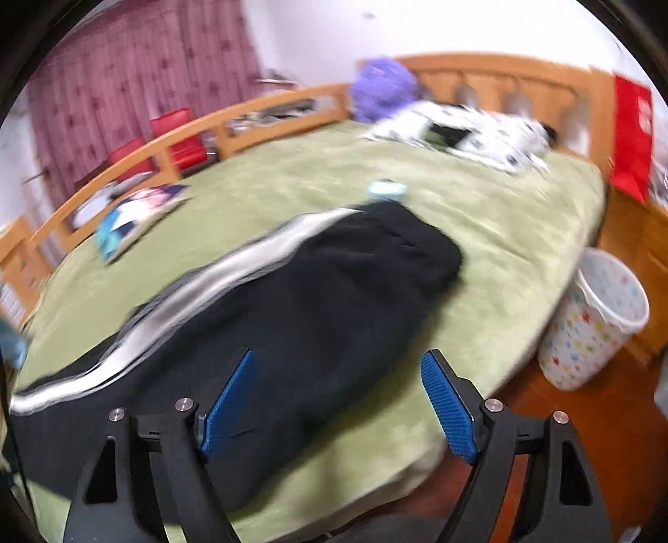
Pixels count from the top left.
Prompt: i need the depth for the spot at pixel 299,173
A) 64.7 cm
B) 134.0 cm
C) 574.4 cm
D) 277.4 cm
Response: A) 64.7 cm

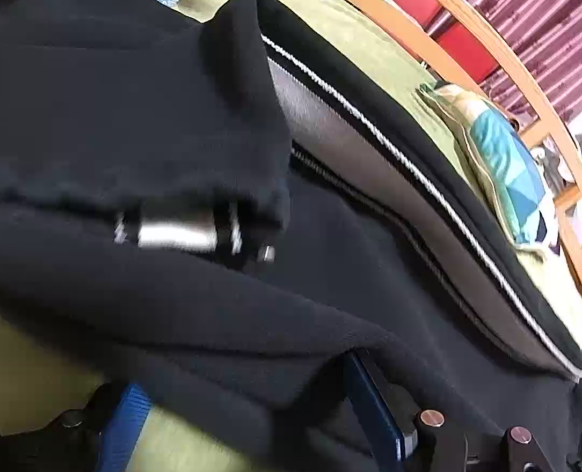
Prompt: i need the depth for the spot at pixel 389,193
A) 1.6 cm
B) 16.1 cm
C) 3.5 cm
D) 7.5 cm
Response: B) 16.1 cm

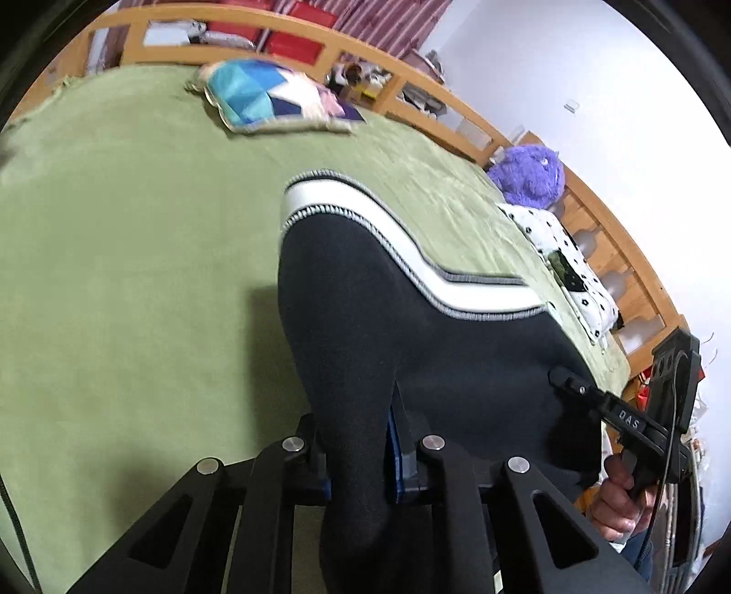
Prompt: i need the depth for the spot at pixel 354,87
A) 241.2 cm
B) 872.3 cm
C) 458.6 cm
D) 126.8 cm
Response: D) 126.8 cm

